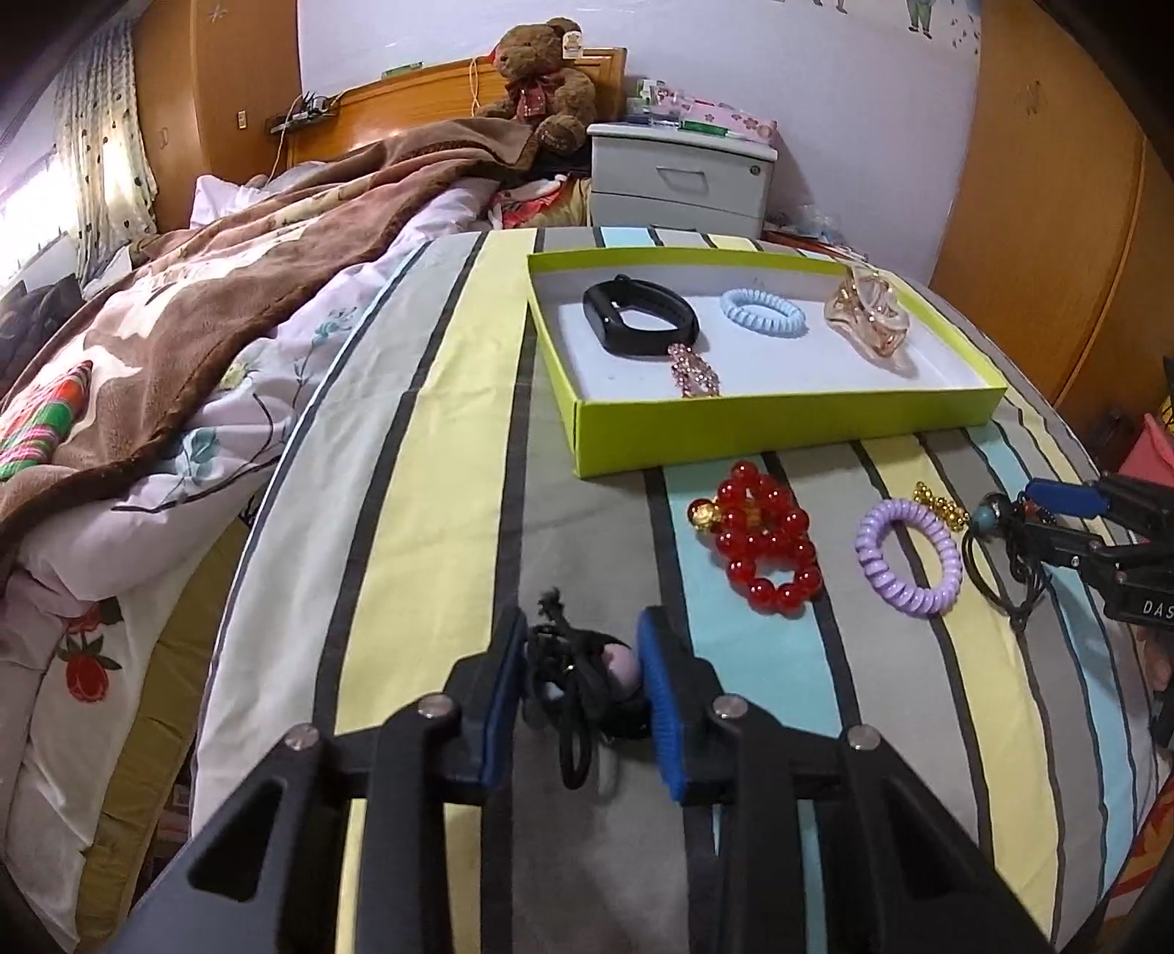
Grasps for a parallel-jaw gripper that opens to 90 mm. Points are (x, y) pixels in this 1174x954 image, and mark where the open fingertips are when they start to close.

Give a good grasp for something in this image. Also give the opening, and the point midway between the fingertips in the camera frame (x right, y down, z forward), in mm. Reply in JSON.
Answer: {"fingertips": [[653, 529], [831, 537]], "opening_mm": 67, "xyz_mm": [57, 10, 144]}

